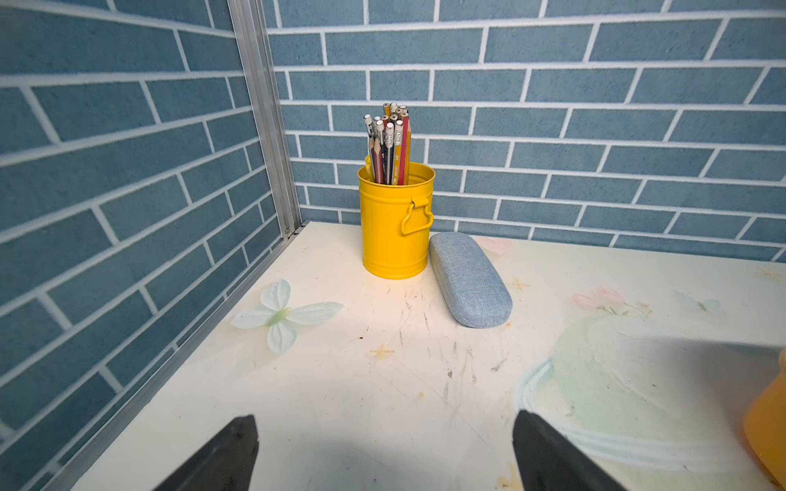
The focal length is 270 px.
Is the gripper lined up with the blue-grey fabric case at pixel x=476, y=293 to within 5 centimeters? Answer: No.
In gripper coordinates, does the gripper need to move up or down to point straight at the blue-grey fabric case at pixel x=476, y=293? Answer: Down.
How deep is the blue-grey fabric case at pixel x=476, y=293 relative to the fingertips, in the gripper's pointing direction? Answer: Approx. 173 millimeters.
